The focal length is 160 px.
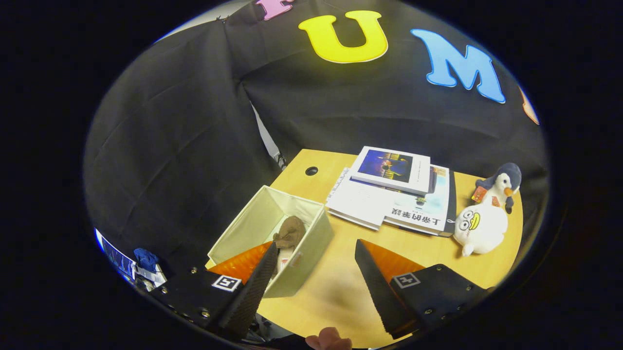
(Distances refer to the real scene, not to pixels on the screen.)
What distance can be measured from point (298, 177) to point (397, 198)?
416mm

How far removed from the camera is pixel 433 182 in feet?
1.186

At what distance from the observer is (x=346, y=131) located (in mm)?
641

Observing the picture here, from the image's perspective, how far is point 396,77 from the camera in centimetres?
35.9

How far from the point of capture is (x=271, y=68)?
0.512 meters

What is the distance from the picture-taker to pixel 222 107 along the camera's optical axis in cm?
61.6

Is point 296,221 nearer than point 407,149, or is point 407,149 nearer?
point 296,221

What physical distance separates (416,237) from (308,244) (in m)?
0.300

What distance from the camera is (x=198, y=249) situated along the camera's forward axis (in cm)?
67.0

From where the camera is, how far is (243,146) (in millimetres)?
810

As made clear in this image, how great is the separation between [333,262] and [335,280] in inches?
2.40

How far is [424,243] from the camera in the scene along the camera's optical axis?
31.3 cm

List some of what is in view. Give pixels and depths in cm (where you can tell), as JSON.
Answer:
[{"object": "wooden table", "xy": [340, 287], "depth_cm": 29.5}, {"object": "penguin", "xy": [501, 187]}, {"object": "open cream fabric storage box", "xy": [311, 243], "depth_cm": 30.4}, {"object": "brown shoe", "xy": [291, 232], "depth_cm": 41.8}]

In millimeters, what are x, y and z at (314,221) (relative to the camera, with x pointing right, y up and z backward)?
(-4, -101, -298)

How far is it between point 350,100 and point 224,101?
61.6 centimetres

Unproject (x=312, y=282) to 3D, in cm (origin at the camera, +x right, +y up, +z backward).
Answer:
(-0.9, -31.8, -32.4)

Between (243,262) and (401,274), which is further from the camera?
(243,262)

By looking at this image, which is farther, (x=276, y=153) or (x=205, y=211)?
(x=276, y=153)
